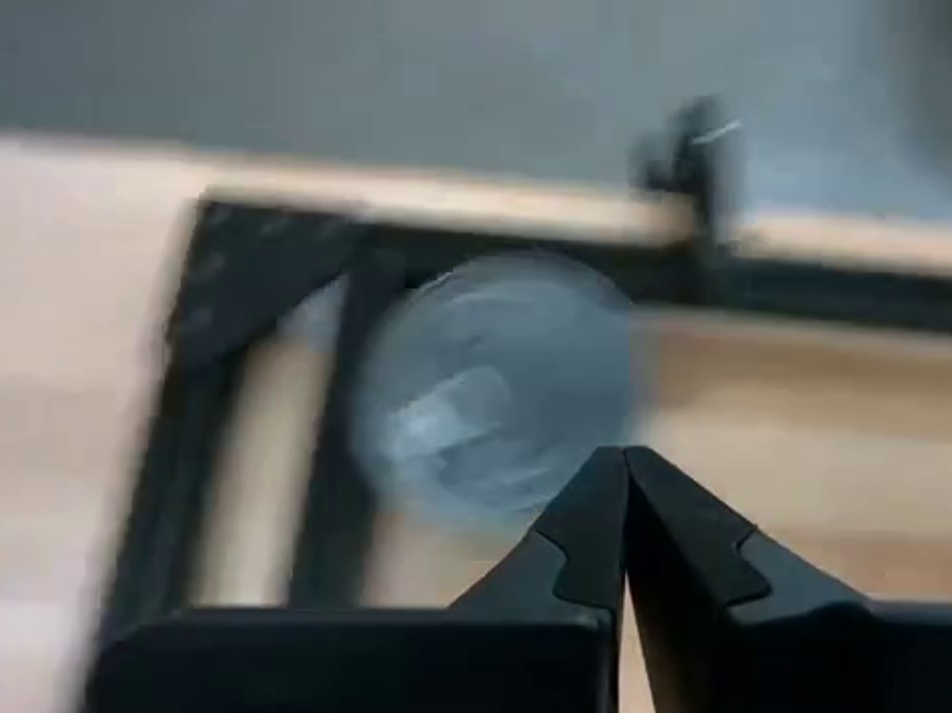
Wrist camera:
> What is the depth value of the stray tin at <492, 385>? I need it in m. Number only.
0.218
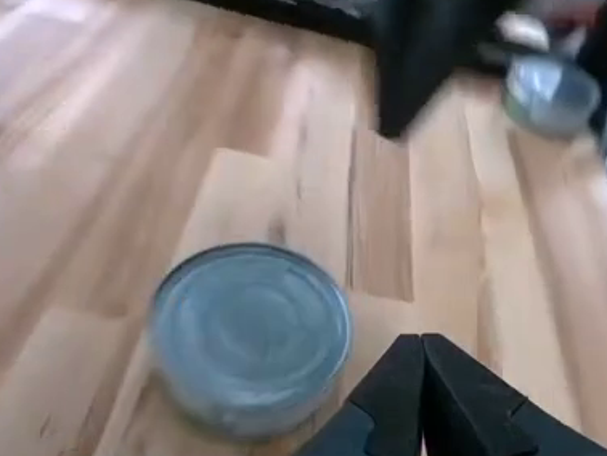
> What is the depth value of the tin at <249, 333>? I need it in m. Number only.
0.220
